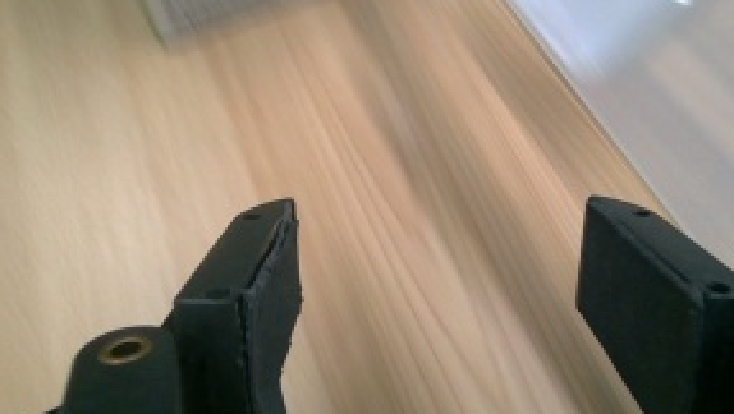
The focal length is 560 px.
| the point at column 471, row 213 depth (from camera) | 16.2 centimeters |
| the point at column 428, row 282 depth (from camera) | 15.2 centimeters |
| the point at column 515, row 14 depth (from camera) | 20.3 centimeters |
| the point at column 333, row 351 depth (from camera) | 14.3 centimeters |
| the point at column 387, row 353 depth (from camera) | 14.3 centimeters |
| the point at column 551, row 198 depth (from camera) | 16.5 centimeters |
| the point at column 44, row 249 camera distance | 15.5 centimeters |
